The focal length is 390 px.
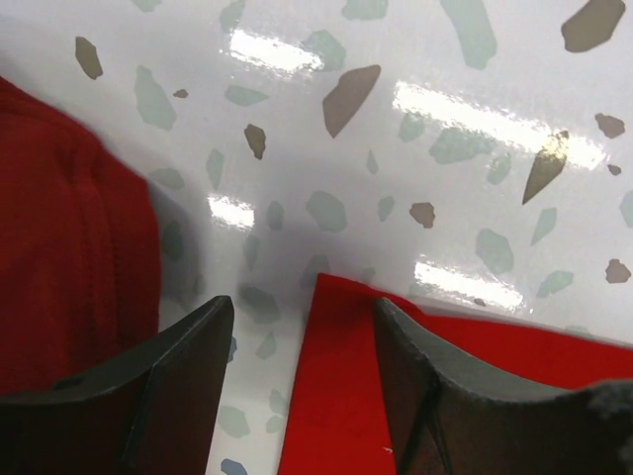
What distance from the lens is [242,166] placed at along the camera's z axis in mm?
144

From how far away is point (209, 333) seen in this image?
0.115 metres

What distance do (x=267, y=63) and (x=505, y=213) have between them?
101 millimetres

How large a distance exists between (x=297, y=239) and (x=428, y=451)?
0.092 m

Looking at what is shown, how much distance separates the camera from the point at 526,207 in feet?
0.462

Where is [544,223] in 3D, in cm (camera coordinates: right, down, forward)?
(8.2, -0.7, 14.2)

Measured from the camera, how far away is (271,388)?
6.94 inches

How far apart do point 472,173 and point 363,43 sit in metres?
0.059

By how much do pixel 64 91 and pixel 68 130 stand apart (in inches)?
0.75

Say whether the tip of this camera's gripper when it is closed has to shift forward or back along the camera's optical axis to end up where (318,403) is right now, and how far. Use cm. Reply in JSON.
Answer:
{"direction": "forward", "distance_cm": 2.8}

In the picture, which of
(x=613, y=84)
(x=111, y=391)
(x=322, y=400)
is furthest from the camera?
(x=322, y=400)

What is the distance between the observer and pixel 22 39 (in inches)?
5.32

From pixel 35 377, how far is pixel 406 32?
0.488 ft

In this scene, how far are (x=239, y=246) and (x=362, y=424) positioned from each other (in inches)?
3.93

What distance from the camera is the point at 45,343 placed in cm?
10.2

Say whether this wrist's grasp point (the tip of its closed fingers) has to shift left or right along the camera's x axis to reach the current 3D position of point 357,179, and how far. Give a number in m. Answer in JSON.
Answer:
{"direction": "right", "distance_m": 0.021}

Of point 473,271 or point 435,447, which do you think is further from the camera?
point 473,271

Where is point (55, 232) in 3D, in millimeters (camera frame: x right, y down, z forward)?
(-76, -2, 109)

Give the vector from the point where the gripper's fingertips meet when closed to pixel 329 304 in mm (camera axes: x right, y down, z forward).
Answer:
(11, 2, 11)

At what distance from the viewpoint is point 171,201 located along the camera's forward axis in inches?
5.93

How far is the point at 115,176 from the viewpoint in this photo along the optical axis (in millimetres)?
137

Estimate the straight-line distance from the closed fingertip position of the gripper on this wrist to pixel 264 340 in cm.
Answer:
3.3

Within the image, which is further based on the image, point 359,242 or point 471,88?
point 359,242

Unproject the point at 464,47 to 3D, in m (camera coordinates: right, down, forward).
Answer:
(0.046, -0.064, 0.126)

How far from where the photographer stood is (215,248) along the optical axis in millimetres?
156

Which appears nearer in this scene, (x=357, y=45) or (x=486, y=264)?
(x=357, y=45)

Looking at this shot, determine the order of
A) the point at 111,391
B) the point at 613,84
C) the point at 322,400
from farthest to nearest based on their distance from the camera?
the point at 322,400 > the point at 613,84 > the point at 111,391
